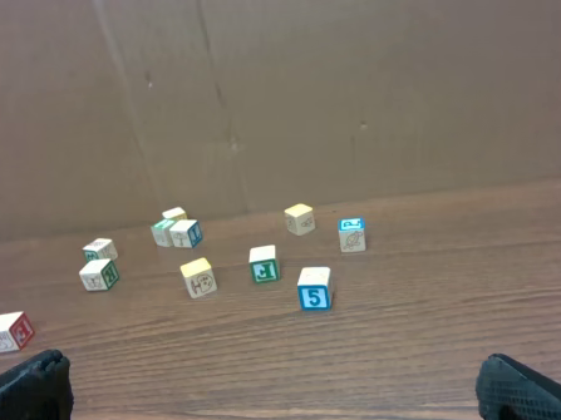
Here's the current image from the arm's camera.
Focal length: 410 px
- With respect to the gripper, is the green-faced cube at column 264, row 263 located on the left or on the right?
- Left.
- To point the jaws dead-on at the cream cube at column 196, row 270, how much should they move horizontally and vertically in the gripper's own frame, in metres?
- Left: 0.100 metres, down: 0.165 metres.
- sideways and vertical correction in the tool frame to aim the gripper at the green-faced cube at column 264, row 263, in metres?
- Left: 0.024 metres, down: 0.157 metres.
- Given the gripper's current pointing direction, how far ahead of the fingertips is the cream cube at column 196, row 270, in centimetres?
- Approx. 32.0 centimetres.
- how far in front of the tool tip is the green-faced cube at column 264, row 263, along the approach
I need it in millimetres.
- Approx. 322 millimetres.
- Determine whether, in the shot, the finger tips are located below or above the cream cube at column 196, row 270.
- Below.
